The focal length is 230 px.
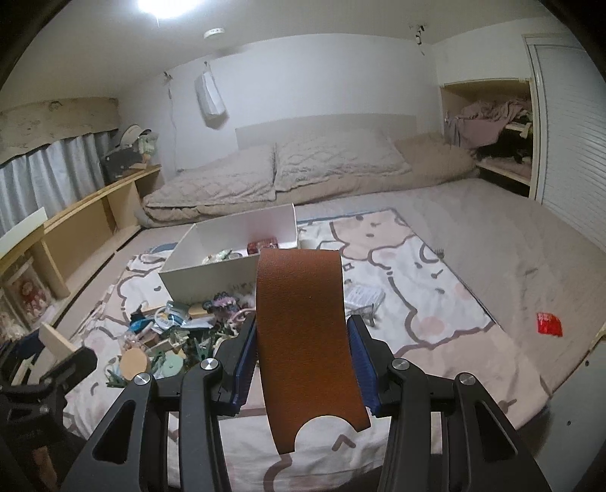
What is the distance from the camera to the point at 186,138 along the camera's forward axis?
1185mm

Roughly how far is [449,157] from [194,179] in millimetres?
1393

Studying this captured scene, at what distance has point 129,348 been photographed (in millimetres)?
330

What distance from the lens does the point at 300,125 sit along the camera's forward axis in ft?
4.01

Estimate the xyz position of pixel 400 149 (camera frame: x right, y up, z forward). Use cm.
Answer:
(54.2, 62.8, 114.3)

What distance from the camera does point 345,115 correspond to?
120.1cm

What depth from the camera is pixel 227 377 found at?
0.232ft

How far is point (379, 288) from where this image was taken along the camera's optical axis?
441mm

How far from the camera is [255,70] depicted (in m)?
1.01

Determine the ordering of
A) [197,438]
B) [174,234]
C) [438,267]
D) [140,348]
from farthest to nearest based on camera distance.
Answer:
[174,234]
[438,267]
[140,348]
[197,438]

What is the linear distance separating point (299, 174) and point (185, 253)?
668 millimetres

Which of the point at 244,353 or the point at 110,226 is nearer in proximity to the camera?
the point at 244,353

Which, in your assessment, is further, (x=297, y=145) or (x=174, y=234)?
(x=297, y=145)

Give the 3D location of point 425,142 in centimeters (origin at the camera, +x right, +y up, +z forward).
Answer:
(75.4, 73.8, 118.9)

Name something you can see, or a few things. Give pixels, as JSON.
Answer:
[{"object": "red packet", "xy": [548, 323]}]

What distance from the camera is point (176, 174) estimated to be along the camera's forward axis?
4.258 ft

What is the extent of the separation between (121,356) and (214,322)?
0.731ft

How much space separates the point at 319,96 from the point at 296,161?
0.52 metres
